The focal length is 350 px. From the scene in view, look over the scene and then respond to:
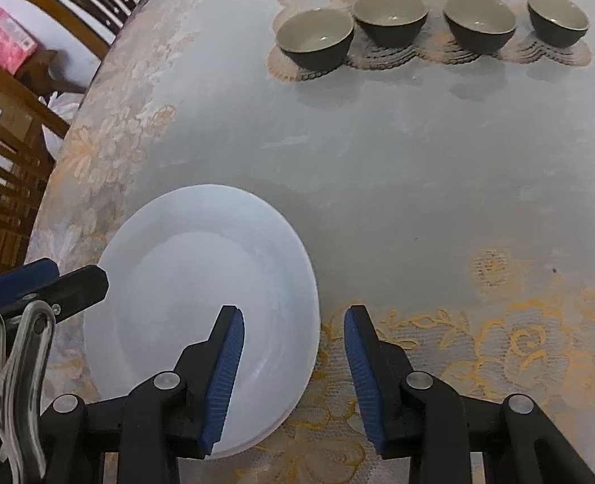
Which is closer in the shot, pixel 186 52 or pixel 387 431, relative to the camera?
pixel 387 431

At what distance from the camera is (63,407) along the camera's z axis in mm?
63

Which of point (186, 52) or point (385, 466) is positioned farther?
point (186, 52)

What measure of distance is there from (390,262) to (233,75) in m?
0.208

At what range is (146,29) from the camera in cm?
36.9

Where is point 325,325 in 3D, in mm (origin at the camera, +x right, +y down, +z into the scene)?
(14, 44, 179)

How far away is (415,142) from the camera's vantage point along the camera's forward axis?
203 mm

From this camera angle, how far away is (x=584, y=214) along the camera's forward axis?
0.513 ft

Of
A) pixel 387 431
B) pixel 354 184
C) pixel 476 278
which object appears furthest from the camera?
pixel 354 184

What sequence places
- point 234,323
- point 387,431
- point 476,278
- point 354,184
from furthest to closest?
point 354,184, point 476,278, point 234,323, point 387,431

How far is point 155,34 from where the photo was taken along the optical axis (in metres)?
0.353

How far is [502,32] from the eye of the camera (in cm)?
17.9

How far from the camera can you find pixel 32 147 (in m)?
1.161

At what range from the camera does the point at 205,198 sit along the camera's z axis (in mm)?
193

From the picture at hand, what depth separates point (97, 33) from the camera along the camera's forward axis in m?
0.650

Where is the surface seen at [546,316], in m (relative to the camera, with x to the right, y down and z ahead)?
(0.131, 0.041, 0.147)

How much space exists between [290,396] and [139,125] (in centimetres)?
26.6

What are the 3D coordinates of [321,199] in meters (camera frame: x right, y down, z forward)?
(0.014, -0.026, 0.207)

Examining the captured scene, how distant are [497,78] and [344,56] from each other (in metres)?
0.117

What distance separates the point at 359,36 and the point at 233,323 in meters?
0.254

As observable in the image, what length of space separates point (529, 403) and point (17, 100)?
0.802m

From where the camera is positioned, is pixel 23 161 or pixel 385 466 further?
pixel 23 161

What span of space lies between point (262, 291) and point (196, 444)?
0.349ft
